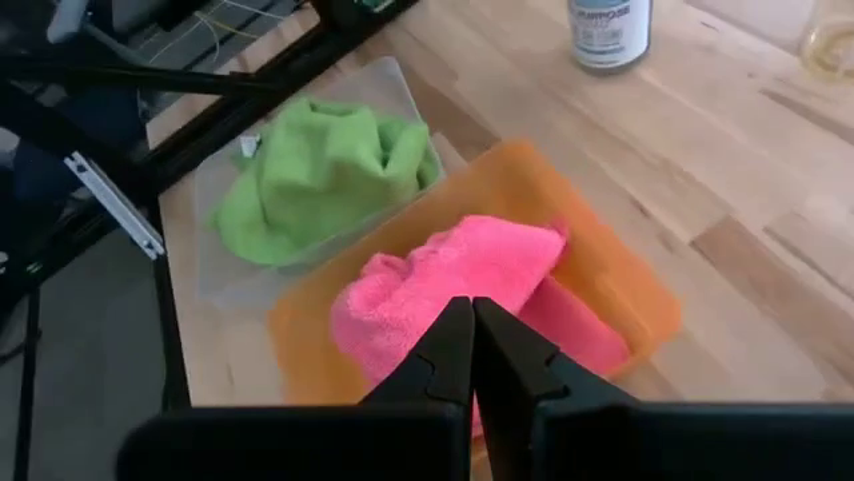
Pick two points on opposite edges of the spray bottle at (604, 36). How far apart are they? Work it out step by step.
Actual size ≈ 6.9 cm
Edges: (571, 36), (649, 36)
Size in the image = 649 - 571 = 78 px
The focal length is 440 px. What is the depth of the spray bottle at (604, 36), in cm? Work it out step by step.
Depth = focal length · actual size / size in the image = 440 · 6.9 / 78 = 38.9 cm
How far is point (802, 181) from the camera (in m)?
0.321
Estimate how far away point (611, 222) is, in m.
0.363
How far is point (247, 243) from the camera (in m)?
0.385
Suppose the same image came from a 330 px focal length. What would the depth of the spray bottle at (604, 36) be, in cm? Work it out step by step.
Depth = focal length · actual size / size in the image = 330 · 6.9 / 78 = 29.2 cm
